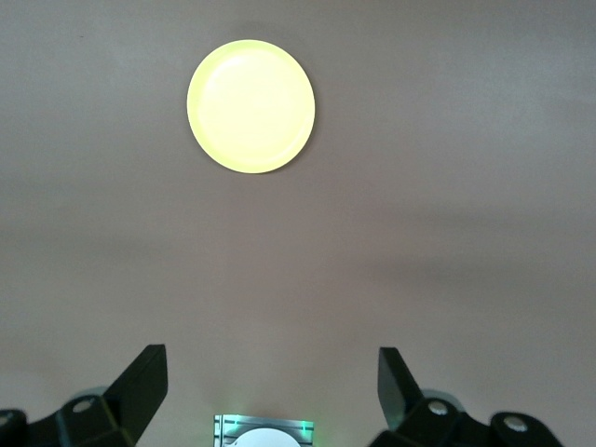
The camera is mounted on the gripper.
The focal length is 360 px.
1. Not the pixel distance, the real one: how far is the yellow plate at pixel (250, 104) from the point at (540, 331) in inches? No need to be exact.
About 25 inches.
2. How far is the yellow plate at pixel (250, 104) from where the picture was taken in inches? No need to be exact.
About 21 inches.
3. What's the z-distance of the point at (152, 163) from the camera in inches? No need to be exact.
Somewhere near 22 inches.
4. Please tell me the depth of the point at (544, 405) as seen from the camera. In inches, please. No need to be exact.
Approximately 27 inches.
5. Distance of the point at (527, 137) from the lens in inches? No need to be exact.
Somewhere near 21 inches.
6. Estimate how far the point at (527, 137) lies from the point at (507, 41) in the physical scene. In inches, please. No need to be exact.
I get 6 inches.
7. How far does the point at (544, 405) sit from the point at (175, 409) in inches? No need to be exact.
It's about 28 inches.
8. So how far away from us is the point at (507, 41) in this picture in inches? No need to be exact.
It's roughly 20 inches from the lens.
